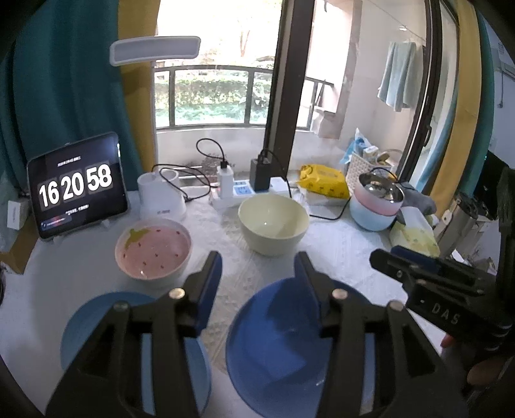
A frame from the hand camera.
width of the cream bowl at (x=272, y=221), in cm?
11.6 cm

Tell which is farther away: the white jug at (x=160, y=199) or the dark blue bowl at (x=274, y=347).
the white jug

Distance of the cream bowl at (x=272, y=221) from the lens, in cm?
38.2 cm

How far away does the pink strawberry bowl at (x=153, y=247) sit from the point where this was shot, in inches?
11.6 in

